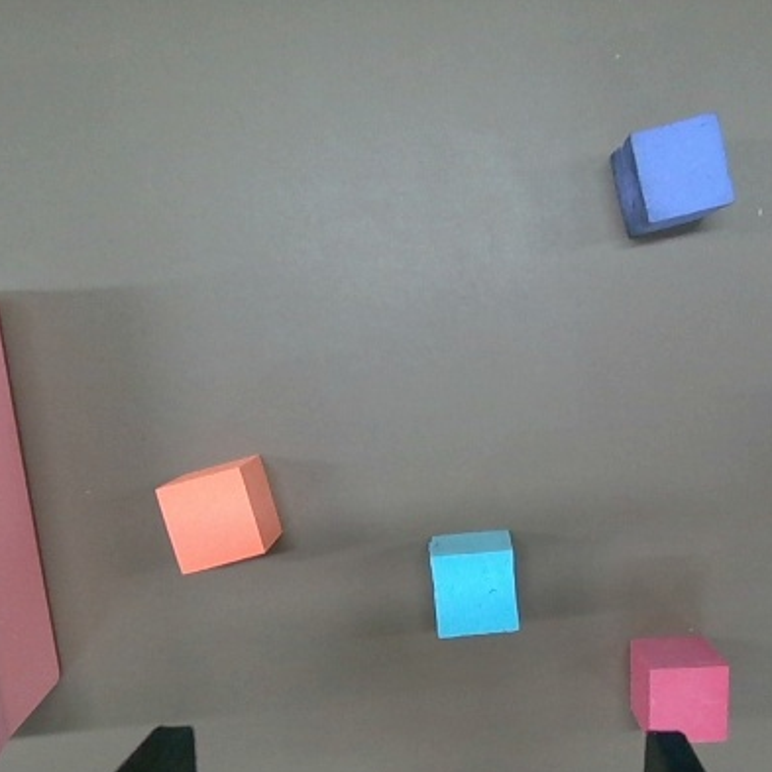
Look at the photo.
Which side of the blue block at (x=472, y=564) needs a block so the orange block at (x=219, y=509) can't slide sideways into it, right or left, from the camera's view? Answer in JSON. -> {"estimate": "left"}
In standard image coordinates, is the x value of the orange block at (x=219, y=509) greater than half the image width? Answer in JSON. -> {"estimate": "no"}
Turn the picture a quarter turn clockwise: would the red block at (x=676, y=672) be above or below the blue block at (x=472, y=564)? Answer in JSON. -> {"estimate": "below"}
